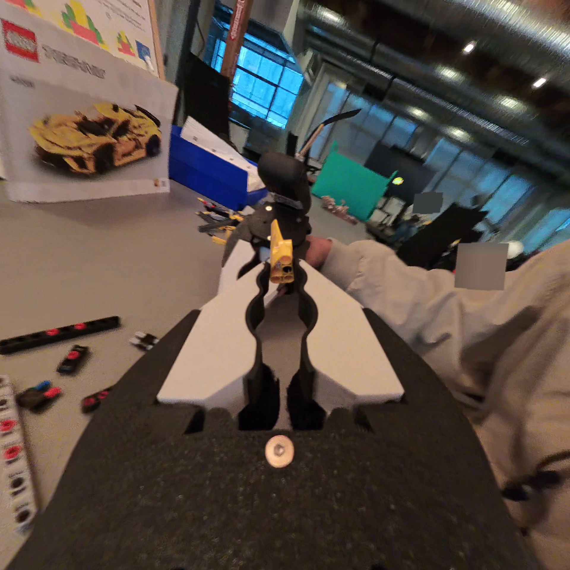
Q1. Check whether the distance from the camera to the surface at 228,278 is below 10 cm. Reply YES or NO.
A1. NO

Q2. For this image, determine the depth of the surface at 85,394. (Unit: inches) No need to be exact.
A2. Looks like 6 in.

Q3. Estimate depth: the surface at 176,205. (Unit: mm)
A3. Somewhere near 489 mm.

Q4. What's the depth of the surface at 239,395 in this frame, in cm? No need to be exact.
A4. I'd estimate 7 cm.

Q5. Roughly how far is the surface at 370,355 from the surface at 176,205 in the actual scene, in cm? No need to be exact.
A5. The distance is about 52 cm.

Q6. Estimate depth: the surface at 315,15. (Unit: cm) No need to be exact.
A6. Approximately 422 cm.

